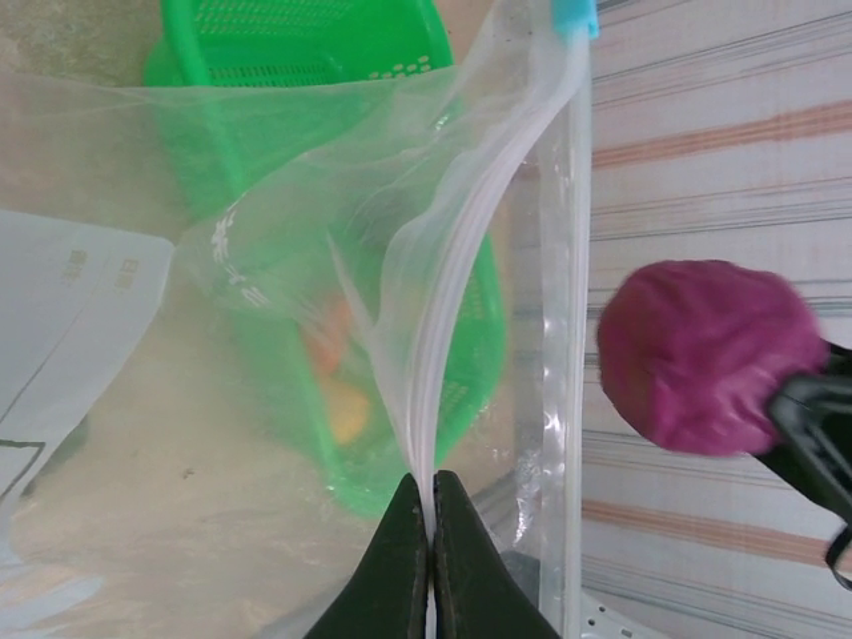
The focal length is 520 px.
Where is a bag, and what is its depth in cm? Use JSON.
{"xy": [229, 353], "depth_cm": 37.3}
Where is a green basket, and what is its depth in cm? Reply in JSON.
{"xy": [220, 43], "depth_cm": 34.6}
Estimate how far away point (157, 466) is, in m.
0.331
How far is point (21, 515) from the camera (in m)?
0.270
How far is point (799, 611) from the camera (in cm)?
64.5
